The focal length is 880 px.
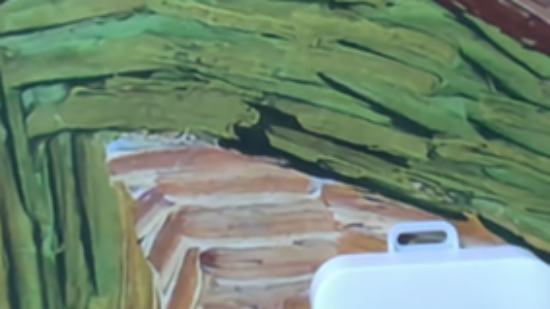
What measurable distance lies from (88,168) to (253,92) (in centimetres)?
5.4

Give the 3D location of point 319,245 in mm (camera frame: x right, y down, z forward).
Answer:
(14, 28, 270)

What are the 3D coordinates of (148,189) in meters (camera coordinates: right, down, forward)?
(-0.038, 0.010, 0.270)

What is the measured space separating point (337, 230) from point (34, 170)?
0.093m

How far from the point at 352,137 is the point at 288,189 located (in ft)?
0.083

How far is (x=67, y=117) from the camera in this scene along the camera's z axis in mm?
270

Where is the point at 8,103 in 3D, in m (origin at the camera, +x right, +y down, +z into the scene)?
(-0.079, -0.015, 0.270)

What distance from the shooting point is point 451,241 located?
0.269 meters

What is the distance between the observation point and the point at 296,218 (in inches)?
10.64

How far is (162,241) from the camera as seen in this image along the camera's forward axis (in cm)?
27.1

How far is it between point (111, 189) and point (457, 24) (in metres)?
0.117

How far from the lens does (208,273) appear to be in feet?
0.891

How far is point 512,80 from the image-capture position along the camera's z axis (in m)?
0.268

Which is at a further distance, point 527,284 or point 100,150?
point 100,150

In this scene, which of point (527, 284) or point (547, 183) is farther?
point (547, 183)

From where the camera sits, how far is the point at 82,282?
272mm

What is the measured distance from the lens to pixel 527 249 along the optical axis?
0.884 ft

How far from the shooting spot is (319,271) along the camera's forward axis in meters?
0.262

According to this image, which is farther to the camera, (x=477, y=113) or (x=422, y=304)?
(x=477, y=113)

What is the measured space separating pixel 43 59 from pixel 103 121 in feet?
0.084
